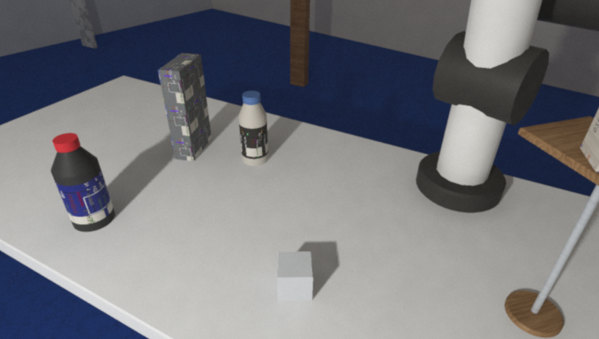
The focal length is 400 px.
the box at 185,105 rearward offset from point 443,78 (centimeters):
11.8
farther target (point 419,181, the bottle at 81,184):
point 419,181
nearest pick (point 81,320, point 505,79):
point 505,79
